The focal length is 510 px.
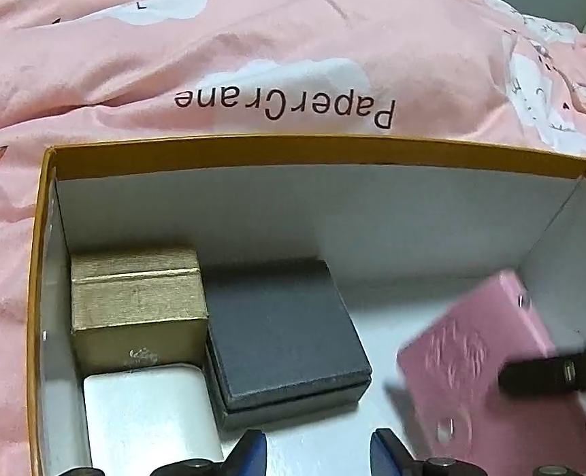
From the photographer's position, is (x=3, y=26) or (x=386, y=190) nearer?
(x=386, y=190)

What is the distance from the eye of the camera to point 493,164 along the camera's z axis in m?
0.26

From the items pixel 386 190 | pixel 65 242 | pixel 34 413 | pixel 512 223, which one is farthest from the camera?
pixel 512 223

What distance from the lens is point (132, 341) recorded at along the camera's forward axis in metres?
0.20

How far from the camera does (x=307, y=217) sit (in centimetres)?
25.0

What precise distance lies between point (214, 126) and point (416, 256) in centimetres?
18.1

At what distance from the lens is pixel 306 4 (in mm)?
436

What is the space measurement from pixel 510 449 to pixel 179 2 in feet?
1.54

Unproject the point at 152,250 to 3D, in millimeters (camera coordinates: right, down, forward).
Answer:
(-63, 5, 225)

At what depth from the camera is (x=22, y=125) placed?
30.8cm

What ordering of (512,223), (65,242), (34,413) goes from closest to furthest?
(34,413)
(65,242)
(512,223)

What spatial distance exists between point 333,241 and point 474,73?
0.866ft

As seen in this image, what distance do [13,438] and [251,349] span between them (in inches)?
4.67

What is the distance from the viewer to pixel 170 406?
0.671 feet

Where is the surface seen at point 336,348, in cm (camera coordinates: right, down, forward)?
(2.1, 5.3, 23.9)

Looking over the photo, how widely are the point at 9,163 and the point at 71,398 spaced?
187 millimetres

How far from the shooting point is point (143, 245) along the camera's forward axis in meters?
0.23

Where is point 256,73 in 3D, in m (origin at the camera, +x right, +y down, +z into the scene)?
(-0.029, -0.132, 0.388)

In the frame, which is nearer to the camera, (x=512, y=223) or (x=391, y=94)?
(x=512, y=223)

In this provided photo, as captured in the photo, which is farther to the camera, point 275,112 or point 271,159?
point 275,112

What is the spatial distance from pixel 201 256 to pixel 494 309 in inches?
5.51

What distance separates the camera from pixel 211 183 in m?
0.22

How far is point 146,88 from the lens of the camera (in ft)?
1.22
